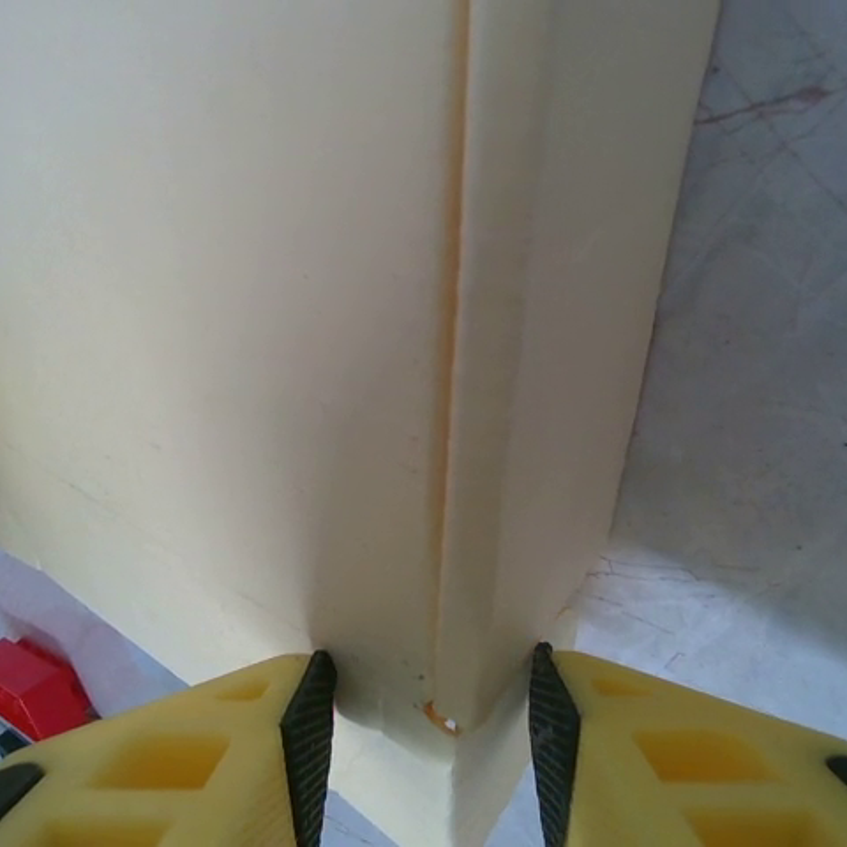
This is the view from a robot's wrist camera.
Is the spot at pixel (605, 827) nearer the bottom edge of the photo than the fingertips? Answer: yes
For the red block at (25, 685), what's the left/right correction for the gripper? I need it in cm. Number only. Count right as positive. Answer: -17.4
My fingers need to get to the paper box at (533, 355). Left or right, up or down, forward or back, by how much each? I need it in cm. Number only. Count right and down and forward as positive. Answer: +0.9, -5.0, -0.7
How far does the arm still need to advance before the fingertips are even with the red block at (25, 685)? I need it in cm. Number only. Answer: 15.1
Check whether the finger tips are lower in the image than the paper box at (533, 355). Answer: yes
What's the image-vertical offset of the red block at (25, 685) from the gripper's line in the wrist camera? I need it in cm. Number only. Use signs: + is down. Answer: +16.2
